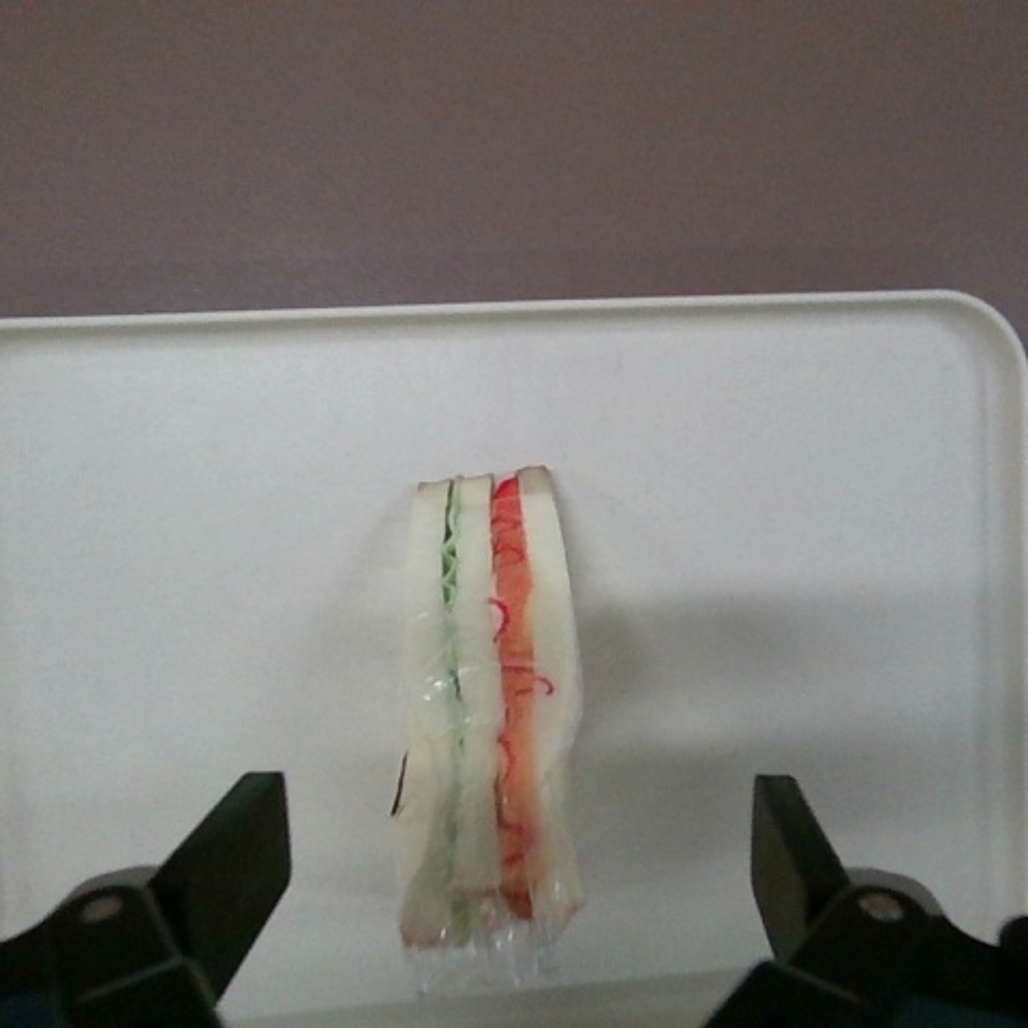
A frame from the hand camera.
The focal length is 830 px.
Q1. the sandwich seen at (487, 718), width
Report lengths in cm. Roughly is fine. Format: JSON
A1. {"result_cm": 5}

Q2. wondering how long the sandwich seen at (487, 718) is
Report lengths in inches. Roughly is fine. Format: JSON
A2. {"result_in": 6}

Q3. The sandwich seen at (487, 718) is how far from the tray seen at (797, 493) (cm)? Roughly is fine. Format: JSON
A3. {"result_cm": 14}

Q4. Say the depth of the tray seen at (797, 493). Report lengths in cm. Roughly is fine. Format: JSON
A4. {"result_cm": 30}

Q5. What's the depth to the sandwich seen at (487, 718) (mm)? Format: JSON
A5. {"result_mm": 223}

